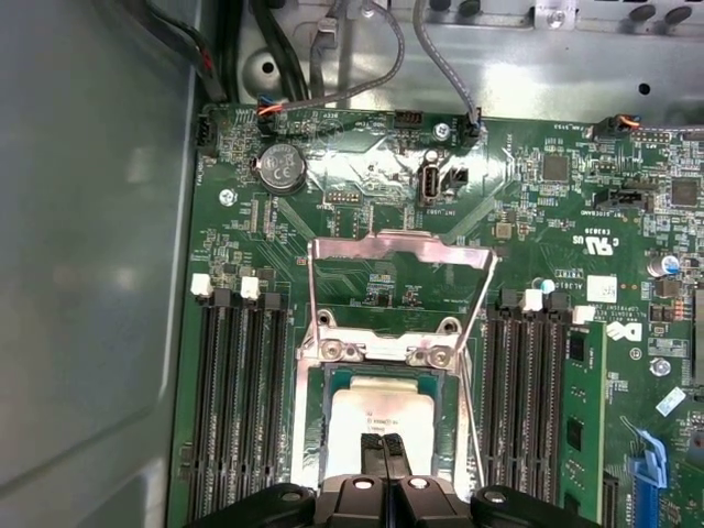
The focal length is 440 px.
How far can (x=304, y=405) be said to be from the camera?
18.8 cm

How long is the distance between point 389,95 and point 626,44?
0.119 meters

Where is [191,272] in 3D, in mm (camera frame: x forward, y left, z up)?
(194, 71, -1)

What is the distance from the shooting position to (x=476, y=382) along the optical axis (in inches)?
7.39

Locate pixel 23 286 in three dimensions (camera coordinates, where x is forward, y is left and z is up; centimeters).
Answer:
(10.5, 7.9, -0.4)

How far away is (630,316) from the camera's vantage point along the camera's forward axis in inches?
7.50

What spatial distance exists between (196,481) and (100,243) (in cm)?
11.2

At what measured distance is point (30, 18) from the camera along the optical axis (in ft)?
0.334

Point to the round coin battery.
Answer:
(282, 166)

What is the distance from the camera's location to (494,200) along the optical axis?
0.195 metres

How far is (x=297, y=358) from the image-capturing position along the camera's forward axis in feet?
0.619

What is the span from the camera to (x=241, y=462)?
0.613ft

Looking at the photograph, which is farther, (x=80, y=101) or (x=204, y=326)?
(x=204, y=326)

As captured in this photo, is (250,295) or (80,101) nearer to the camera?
(80,101)

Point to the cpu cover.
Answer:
(403,246)

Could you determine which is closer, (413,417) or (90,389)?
(90,389)

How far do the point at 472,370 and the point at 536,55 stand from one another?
0.155m

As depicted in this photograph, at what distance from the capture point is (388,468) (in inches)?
4.86

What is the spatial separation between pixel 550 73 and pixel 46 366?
23.7 centimetres
